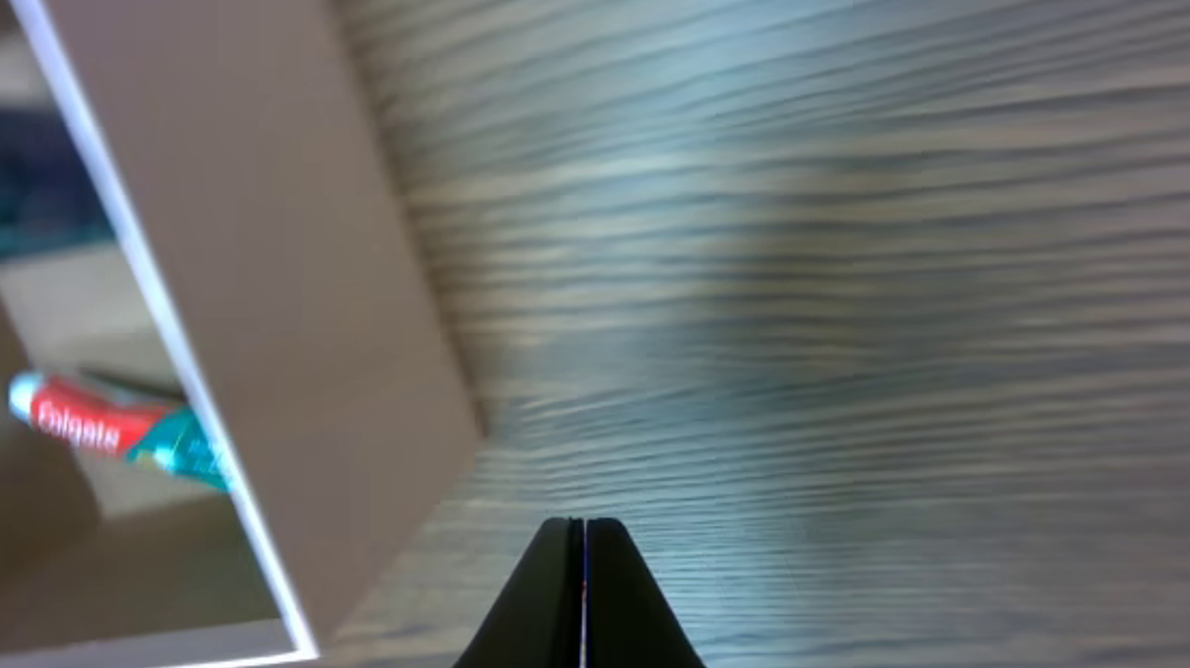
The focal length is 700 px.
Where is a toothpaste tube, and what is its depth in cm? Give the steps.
Pixel: (117, 424)
Edges: (113, 455), (130, 395)
Apparent span = √((130 - 113)² + (455 - 395)²) = 62 px
Actual span ≈ 2.1 cm
Depth = focal length · actual span / apparent span = 700 · 2.1 / 62 = 23.7 cm
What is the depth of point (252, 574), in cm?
20.5
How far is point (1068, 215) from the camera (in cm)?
18.3
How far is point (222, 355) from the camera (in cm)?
15.3
